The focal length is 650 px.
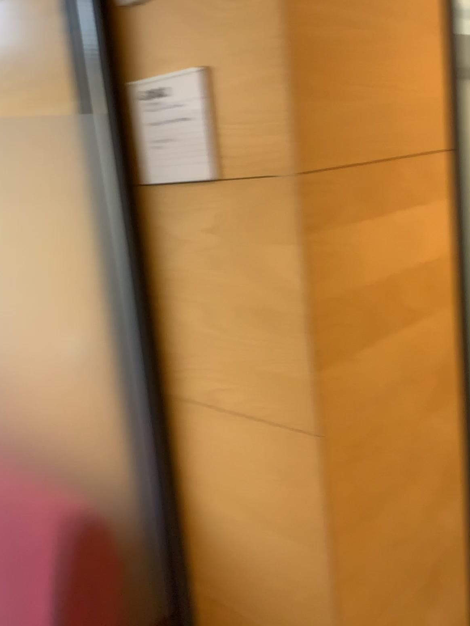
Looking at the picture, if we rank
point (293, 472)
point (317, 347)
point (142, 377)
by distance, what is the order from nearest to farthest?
point (317, 347) < point (293, 472) < point (142, 377)

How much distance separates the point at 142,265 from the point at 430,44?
840 millimetres

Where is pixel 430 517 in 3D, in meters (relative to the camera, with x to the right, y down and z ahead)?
(0.49, 0.51, 1.66)

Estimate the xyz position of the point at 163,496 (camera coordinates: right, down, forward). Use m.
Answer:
(-0.18, 0.45, 1.64)

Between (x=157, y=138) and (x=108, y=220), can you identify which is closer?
(x=157, y=138)

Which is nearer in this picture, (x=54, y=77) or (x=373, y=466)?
(x=373, y=466)

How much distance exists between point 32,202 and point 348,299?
2.20ft

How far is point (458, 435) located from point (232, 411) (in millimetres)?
657

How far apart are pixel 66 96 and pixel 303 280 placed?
2.49 ft

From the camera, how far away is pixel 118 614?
1.59 meters

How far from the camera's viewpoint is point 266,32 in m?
1.09

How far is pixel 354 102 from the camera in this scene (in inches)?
49.9

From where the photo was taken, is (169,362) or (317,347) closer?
(317,347)

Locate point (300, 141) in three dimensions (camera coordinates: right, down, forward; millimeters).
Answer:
(116, -306, 1150)

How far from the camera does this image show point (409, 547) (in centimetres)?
159

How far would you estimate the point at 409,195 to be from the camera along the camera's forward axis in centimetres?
146

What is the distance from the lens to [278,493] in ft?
4.51

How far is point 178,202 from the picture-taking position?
53.5 inches

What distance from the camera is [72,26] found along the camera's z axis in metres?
1.41

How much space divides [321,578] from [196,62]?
1.05 metres

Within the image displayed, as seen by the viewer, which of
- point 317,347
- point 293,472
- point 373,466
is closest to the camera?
point 317,347

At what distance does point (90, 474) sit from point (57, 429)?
0.16 m

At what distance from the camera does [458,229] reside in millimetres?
1781
